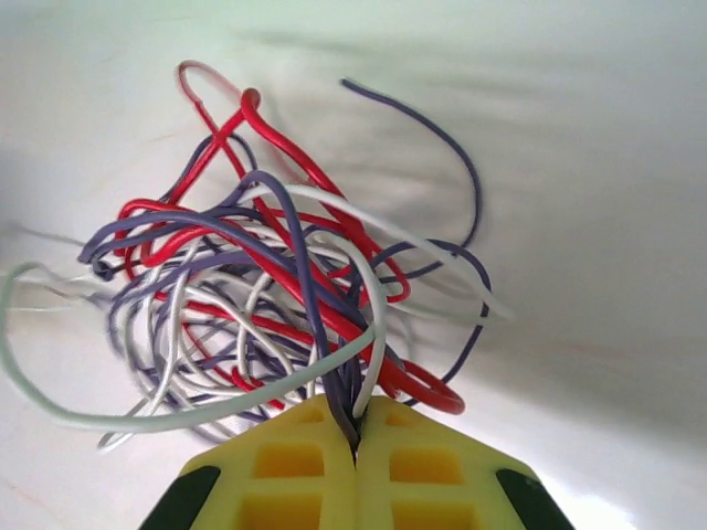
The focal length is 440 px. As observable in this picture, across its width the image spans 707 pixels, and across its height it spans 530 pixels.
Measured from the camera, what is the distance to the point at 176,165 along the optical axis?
171mm

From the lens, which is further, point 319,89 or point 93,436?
point 93,436

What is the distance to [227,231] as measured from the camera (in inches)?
4.01

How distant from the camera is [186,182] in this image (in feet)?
0.528

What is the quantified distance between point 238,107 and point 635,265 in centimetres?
13.5

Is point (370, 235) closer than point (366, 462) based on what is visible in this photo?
No

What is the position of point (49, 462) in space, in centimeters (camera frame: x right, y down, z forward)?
(-15.3, 10.0, 21.8)

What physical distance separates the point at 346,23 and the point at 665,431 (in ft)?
0.479

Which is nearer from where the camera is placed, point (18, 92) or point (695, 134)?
point (695, 134)

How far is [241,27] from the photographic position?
0.155 meters

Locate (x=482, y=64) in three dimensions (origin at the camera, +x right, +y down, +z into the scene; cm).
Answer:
(3.7, -5.6, 12.1)

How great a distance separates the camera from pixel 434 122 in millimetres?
127

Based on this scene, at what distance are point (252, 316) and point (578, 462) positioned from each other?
104mm

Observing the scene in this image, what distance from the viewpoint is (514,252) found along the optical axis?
0.120m

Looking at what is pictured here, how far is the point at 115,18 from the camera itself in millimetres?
182

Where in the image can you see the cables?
(276, 287)

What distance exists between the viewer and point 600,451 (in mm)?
113

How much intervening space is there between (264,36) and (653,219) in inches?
5.24
